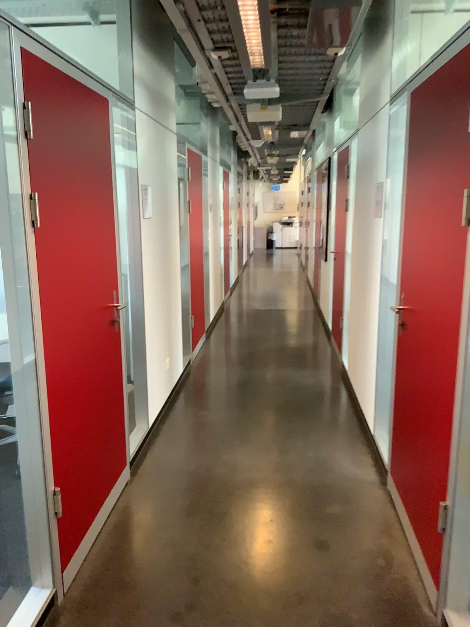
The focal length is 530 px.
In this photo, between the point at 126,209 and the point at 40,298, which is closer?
the point at 40,298

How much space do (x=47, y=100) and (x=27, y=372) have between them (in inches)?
39.8

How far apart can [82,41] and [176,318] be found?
7.61ft

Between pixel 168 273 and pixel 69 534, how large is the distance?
7.73 ft

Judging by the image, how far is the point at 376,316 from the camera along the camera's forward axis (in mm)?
3337

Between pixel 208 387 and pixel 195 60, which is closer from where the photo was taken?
pixel 195 60

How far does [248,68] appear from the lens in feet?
8.27

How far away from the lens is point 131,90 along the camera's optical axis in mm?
3148

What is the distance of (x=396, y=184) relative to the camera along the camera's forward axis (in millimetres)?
2750

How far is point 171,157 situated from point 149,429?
2.11m

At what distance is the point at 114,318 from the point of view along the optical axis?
2.76m

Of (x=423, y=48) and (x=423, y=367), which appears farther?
(x=423, y=48)

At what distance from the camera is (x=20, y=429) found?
1956 millimetres

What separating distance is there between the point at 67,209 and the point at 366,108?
2.43 metres

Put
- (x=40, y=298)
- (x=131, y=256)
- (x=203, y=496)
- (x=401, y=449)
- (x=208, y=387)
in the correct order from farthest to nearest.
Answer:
(x=208, y=387), (x=131, y=256), (x=203, y=496), (x=401, y=449), (x=40, y=298)

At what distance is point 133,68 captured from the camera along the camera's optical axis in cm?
321

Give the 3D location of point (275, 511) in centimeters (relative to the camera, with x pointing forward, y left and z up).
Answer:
(278, -21, -104)

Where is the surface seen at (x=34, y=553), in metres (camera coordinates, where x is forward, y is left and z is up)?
(2.07, 0.78, -0.94)

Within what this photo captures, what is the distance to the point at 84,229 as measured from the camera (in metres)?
2.36

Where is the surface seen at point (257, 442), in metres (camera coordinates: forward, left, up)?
(3.58, -0.15, -0.87)

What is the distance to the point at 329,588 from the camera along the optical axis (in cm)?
222

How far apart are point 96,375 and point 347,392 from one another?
2562mm

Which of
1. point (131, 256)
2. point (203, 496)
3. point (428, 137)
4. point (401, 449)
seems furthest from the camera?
point (131, 256)
